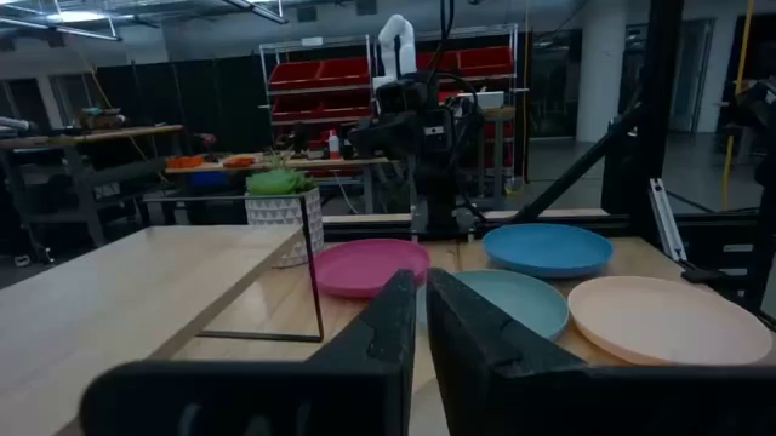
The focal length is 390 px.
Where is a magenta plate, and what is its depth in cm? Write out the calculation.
Location: (357, 265)
Endpoints: (317, 273), (429, 262)
Size in the image = sqrt((429 - 317)^2 + (273 - 262)^2) = 113 px
True size: about 17.8 cm
Depth = focal length * true size / size in the image = 390 * 17.8 / 113 = 61.4 cm
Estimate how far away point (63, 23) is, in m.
4.342
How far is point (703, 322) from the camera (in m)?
0.444
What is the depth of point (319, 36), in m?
4.491
